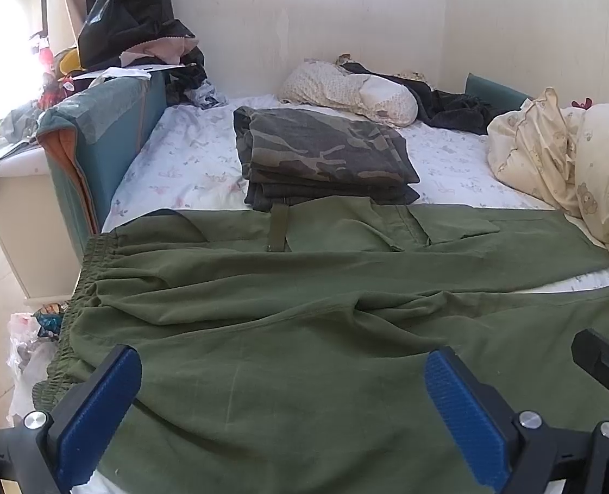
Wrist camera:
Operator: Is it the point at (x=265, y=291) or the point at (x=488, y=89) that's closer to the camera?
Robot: The point at (x=265, y=291).
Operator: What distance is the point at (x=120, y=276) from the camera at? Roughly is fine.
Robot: Approximately 355 mm.
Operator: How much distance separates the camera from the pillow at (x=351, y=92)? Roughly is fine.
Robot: Approximately 1195 mm.
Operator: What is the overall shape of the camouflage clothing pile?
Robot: Roughly rectangular
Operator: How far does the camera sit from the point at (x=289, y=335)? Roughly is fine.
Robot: Approximately 328 mm.
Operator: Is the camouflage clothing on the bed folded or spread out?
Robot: The camouflage clothing is folded into a neat stack.
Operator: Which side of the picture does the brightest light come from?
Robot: The brightest light comes from the left side, where the upper corner is washed out.
